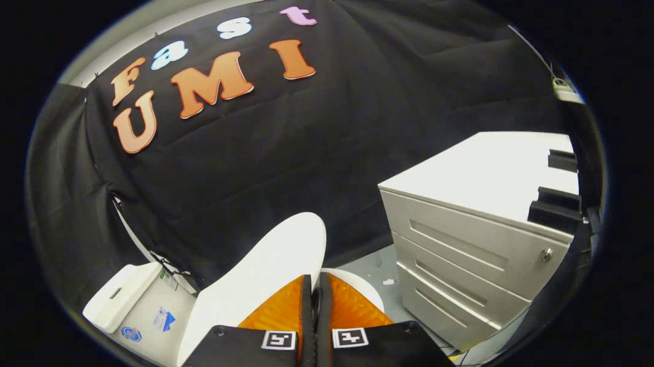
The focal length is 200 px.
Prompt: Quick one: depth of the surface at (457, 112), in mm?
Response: 765 millimeters

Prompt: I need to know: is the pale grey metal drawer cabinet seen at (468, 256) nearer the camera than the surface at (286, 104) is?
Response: yes

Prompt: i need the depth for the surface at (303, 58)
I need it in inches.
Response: 32.2 inches

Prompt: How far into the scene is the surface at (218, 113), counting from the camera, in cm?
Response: 76.8 centimeters

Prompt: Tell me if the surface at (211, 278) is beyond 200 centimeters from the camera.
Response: no

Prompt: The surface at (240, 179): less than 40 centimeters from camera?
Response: no

